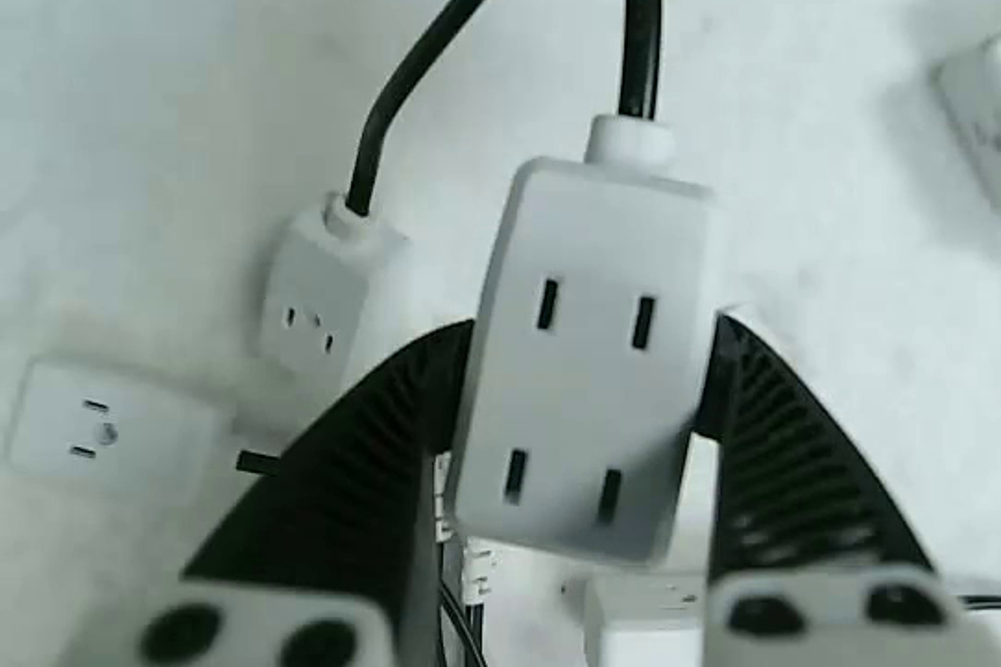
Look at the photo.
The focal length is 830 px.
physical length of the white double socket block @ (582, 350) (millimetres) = 62
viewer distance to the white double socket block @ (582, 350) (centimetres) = 11
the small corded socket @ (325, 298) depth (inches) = 8
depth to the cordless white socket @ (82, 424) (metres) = 0.21
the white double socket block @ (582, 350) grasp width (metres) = 0.03
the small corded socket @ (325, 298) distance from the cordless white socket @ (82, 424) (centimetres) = 7
